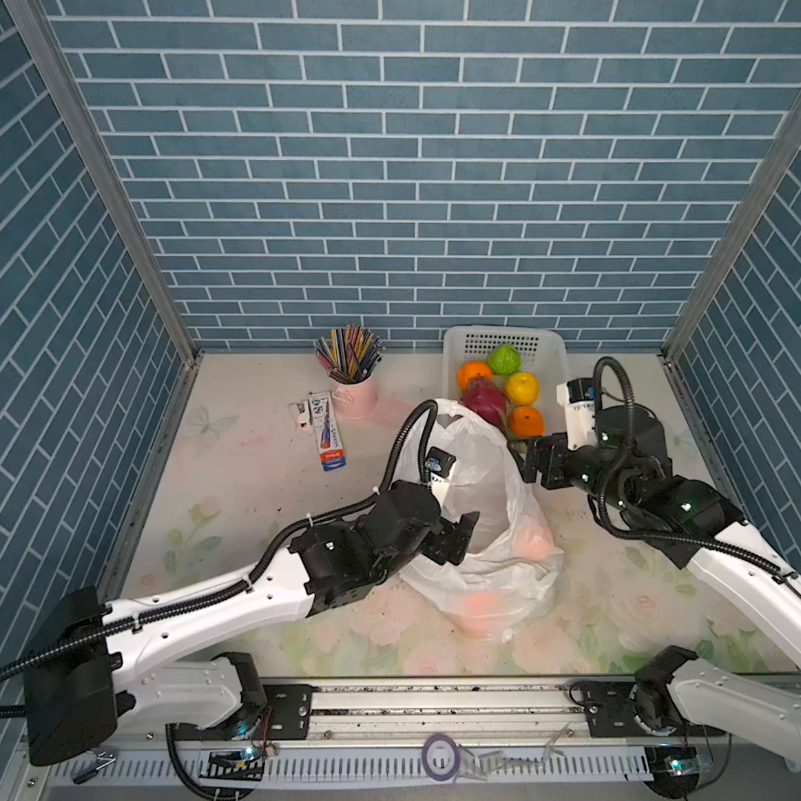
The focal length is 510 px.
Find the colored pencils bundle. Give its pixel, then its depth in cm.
(348, 354), 105.5 cm
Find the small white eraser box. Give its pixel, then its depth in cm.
(301, 417), 108.0 cm
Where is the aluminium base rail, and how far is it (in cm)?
(501, 744), 72.9 cm
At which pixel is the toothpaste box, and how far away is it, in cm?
(326, 425), 107.9 cm
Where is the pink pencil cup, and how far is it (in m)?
(356, 400), 1.050 m
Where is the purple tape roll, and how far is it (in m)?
(434, 738), 0.739 m
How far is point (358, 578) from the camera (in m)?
0.54
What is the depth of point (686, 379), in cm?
124.0
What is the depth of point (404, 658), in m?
0.81
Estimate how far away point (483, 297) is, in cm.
114.5
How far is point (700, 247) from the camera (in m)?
1.05
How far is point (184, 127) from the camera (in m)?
0.87
